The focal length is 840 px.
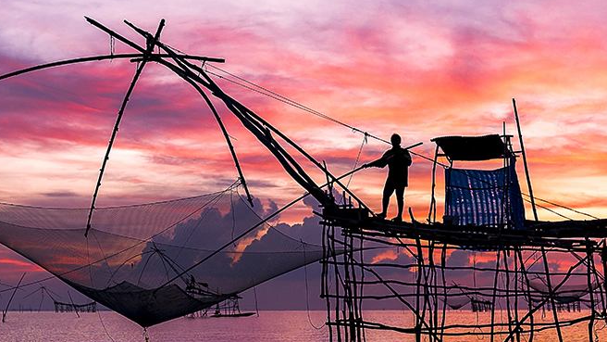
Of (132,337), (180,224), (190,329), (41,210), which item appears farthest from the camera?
(190,329)

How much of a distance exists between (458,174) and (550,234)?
2.54 meters

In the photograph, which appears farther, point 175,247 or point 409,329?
point 175,247

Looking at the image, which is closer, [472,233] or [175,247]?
[472,233]

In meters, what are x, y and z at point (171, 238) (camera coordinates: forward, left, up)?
(24.31, 3.85, -1.98)

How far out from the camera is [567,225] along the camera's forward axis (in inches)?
778

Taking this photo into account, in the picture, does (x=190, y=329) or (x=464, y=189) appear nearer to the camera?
(x=464, y=189)

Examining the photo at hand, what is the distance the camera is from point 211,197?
22595mm

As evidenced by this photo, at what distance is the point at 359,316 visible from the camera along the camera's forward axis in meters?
23.4

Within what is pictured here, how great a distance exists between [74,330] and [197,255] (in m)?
42.7

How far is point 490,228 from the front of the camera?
1998 cm

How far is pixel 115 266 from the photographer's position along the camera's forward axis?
22.7m

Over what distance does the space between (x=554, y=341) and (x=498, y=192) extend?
78.6ft

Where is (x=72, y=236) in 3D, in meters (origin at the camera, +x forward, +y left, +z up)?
(20.04, 5.58, -1.60)

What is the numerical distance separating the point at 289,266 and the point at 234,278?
1.74m

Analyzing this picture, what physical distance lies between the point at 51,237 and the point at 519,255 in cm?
1180

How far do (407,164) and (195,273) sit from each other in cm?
1031

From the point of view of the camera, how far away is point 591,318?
72.4 feet

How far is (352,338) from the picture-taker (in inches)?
913

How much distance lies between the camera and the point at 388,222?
1926 cm

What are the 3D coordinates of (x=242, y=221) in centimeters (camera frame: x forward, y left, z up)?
(2319, 168, -141)

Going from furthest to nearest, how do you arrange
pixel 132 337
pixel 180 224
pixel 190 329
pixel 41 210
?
1. pixel 190 329
2. pixel 132 337
3. pixel 180 224
4. pixel 41 210

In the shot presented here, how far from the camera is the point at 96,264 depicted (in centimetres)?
2139
